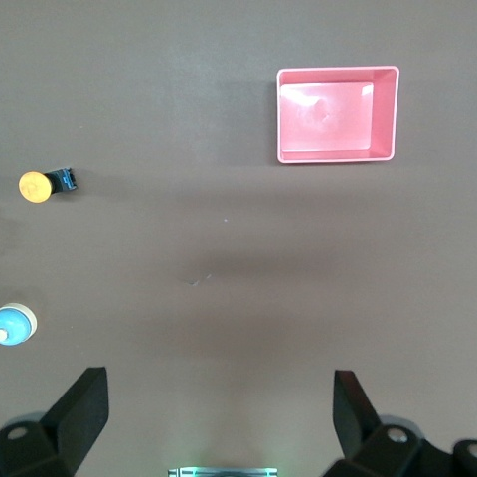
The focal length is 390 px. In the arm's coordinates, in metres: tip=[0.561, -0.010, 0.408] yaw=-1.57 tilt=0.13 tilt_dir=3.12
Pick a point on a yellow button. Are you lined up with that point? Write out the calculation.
Yellow button: pixel (36, 188)
Where the gripper would land: (240, 212)
Gap right in the image ≈ -0.251 m
Gap up in the image ≈ 0.048 m
Image right, in the arm's axes = (cos(yaw), sin(yaw)) = (cos(-1.57), sin(-1.57)) = (0.001, -1.000)
Image up, in the arm's axes = (-sin(yaw), cos(yaw)) = (1.000, 0.001)
Move = gap right × image right + gap up × image up = -0.251 × (0.001, -1.000) + 0.048 × (1.000, 0.001) = (0.048, 0.251) m
New position = tip + move = (0.561, -0.010) + (0.048, 0.251) = (0.609, 0.241) m
Distance to move = √(0.048² + 0.251²) = 0.256 m
Lined up (within 0.02 m)? 0.256 ≥ 0.02, so no
